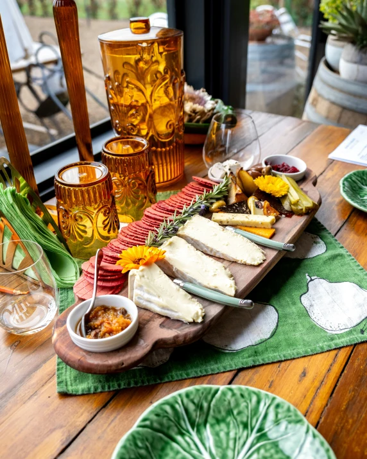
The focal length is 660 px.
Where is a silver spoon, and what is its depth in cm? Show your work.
Pixel: (94, 290)
Endpoints: (82, 336), (101, 249)
Size in the image = √((101 - 82)² + (336 - 249)²) = 89 px
Physical size ≈ 9.9 cm
Distance = focal length × physical size / size in the image = 660 × 9.9 / 89 = 73.4 cm
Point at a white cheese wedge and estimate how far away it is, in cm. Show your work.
Pixel: (220, 241)
Endpoints: (182, 226), (264, 259)
Size in the image = √((264 - 182)² + (259 - 226)²) = 88 px
Physical size ≈ 10.4 cm
Distance = focal length × physical size / size in the image = 660 × 10.4 / 88 = 78.0 cm
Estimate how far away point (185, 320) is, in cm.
68.8
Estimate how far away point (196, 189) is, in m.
0.892
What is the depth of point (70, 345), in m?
0.670
